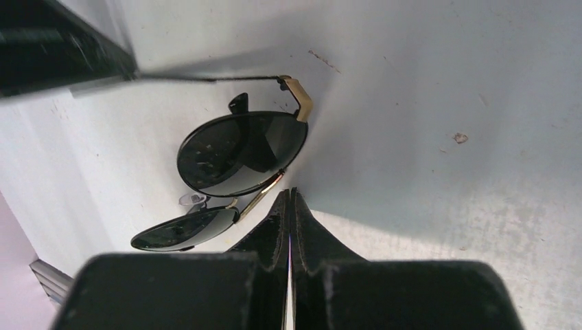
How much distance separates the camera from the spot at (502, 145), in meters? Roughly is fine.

About 0.10 meters from the camera.

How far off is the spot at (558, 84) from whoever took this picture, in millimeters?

Approximately 85 millimeters.

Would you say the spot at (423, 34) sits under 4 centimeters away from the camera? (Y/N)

N

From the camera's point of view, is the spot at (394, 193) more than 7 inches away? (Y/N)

N

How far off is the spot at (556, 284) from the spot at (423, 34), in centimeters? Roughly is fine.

~10 centimeters

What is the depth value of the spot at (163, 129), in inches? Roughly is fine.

Somewhere near 7 inches.

